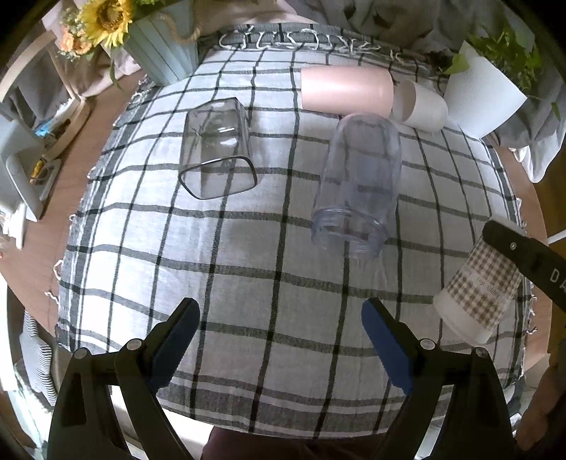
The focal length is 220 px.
- the surface at (271, 245) camera depth (cm): 19.8
- distance camera to the surface at (254, 332) (cm): 17.6
- the surface at (378, 216) depth estimate (cm): 14.3
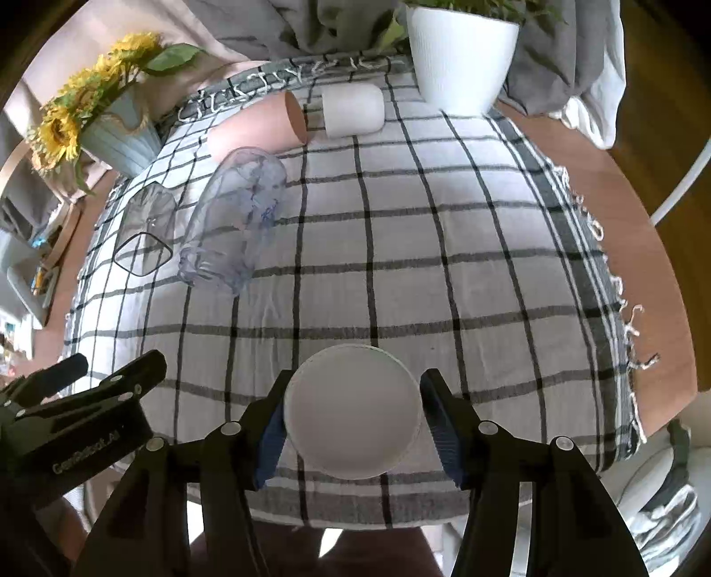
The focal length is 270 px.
- the surface at (257, 344) camera depth (cm): 20.3
- distance camera to the surface at (485, 260) (cm): 20.6
- the surface at (405, 236) depth estimate (cm): 22.3
